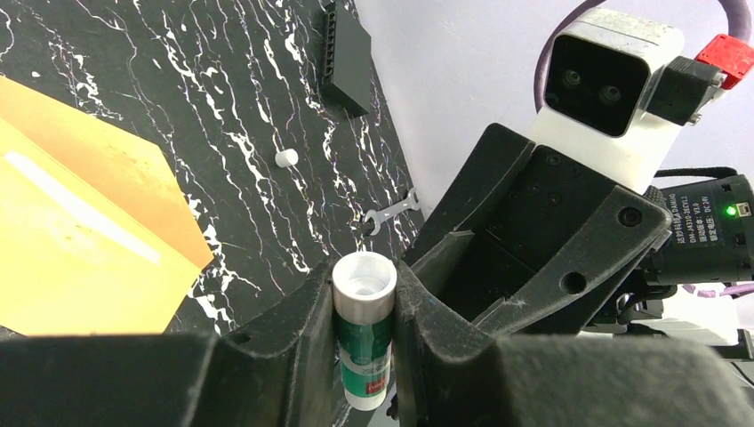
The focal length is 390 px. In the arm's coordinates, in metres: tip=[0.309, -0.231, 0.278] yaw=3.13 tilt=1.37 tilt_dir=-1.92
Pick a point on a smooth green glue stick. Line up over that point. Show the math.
Smooth green glue stick: at (364, 275)
Spot straight below the gripper: (70, 296)
Error right in the image ≈ -0.025 m (as if seen from straight overhead; perspective puts the point's pixel right of the landing spot)
Error up in the image ≈ -0.009 m (as if seen from straight overhead; perspective puts the point's pixel above the landing spot)
Image right, in the arm's axes = (cos(yaw), sin(yaw)) = (cos(3.13), sin(3.13)) = (-1.000, 0.012)
Image up, in the arm's axes = (-sin(yaw), cos(yaw)) = (-0.012, -1.000)
Move = error right * image right + error up * image up = -0.025 * (-1.000, 0.012) + (-0.009) * (-0.012, -1.000) = (0.025, 0.009) m
Target = tip + move = (0.309, -0.231) + (0.025, 0.009) = (0.334, -0.222) m
Length of the move = sqrt(0.025^2 + 0.009^2) = 0.027 m
Lined up already (within 0.02 m)? 0.027 >= 0.02, so no
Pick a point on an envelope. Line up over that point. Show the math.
Envelope: at (106, 257)
Spot straight below the gripper: (70, 296)
Error right in the image ≈ 0.018 m
Error up in the image ≈ 0.032 m
Image right, in the arm's axes = (cos(yaw), sin(yaw)) = (cos(3.13), sin(3.13)) = (-1.000, 0.012)
Image up, in the arm's axes = (-sin(yaw), cos(yaw)) = (-0.012, -1.000)
Move = error right * image right + error up * image up = 0.018 * (-1.000, 0.012) + 0.032 * (-0.012, -1.000) = (-0.018, -0.032) m
Target = tip + move = (0.309, -0.231) + (-0.018, -0.032) = (0.291, -0.263) m
Length of the move = sqrt((-0.018)^2 + (-0.032)^2) = 0.037 m
Lined up already (within 0.02 m)? 0.037 >= 0.02, so no
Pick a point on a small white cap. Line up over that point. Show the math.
Small white cap: at (286, 157)
Spot straight below the gripper: (70, 296)
Error right in the image ≈ 0.188 m
Error up in the image ≈ 0.185 m
Image right, in the arm's axes = (cos(yaw), sin(yaw)) = (cos(3.13), sin(3.13)) = (-1.000, 0.012)
Image up, in the arm's axes = (-sin(yaw), cos(yaw)) = (-0.012, -1.000)
Move = error right * image right + error up * image up = 0.188 * (-1.000, 0.012) + 0.185 * (-0.012, -1.000) = (-0.190, -0.183) m
Target = tip + move = (0.309, -0.231) + (-0.190, -0.183) = (0.119, -0.414) m
Length of the move = sqrt((-0.190)^2 + (-0.183)^2) = 0.264 m
Lined up already (within 0.02 m)? 0.264 >= 0.02, so no
